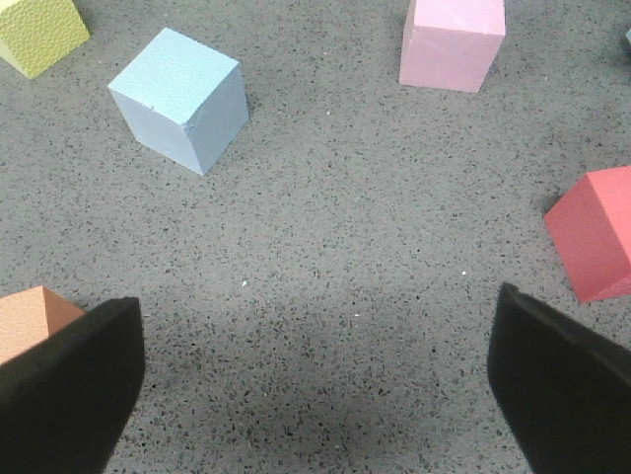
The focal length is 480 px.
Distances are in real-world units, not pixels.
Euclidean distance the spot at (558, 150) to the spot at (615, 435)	0.331 m.
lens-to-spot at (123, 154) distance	0.353 m.
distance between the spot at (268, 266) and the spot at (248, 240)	0.023 m.
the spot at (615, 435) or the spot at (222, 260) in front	The spot at (615, 435).
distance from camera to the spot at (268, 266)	0.316 m.
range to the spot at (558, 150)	0.358 m.
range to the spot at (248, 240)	0.324 m.
